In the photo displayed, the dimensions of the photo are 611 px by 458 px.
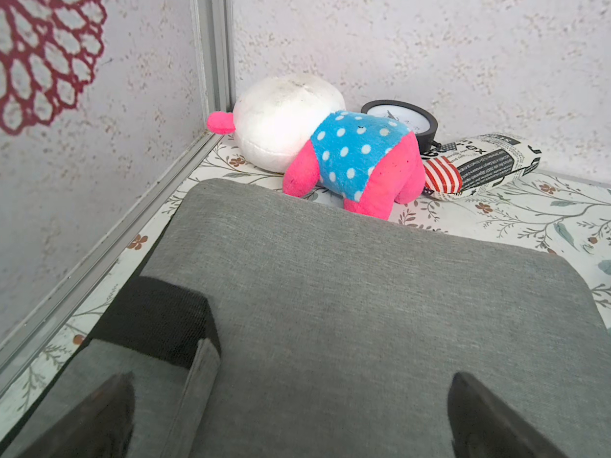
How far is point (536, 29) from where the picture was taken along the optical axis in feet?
1.100

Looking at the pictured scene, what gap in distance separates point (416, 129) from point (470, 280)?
214 millimetres

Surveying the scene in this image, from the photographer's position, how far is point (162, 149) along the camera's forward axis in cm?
38.2

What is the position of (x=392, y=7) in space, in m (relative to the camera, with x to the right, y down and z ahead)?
(0.099, -0.238, 0.359)

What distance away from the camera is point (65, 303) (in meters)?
0.251

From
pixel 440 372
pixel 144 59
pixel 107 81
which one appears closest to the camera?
pixel 440 372

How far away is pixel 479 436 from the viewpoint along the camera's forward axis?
86 mm

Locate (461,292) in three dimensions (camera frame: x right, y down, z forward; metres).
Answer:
(0.096, 0.036, 0.206)

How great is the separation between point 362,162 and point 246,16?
290 millimetres

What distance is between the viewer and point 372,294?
0.203 metres

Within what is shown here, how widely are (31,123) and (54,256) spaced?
0.106m

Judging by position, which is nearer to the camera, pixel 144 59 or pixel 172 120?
pixel 144 59

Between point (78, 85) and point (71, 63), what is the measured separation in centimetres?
1.7

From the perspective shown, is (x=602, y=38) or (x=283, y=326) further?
(x=602, y=38)

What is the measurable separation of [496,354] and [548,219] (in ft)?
0.640

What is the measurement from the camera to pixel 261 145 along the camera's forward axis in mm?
312

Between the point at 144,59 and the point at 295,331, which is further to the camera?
the point at 144,59

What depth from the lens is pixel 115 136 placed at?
0.316 meters

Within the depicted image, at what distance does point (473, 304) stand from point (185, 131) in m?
0.365

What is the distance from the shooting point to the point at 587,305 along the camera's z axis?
0.207 meters

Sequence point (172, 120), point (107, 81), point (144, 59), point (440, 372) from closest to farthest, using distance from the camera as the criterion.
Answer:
point (440, 372) < point (107, 81) < point (144, 59) < point (172, 120)

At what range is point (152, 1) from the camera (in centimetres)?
32.0

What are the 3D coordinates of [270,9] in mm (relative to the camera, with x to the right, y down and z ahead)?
(-44, -263, 399)
